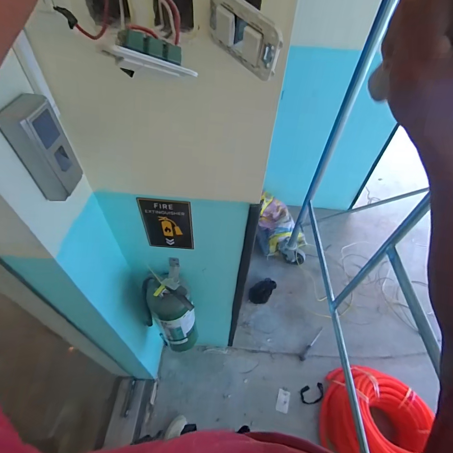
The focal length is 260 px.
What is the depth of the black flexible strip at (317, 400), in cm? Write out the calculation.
Edge pixels: (299, 393), (324, 393)
Actual size ≈ 12.2 cm
Size in pixels = 324 − 299 = 25 px
Distance from the camera = focal length × actual size / size in pixels = 260 × 12.2 / 25 = 126.9 cm
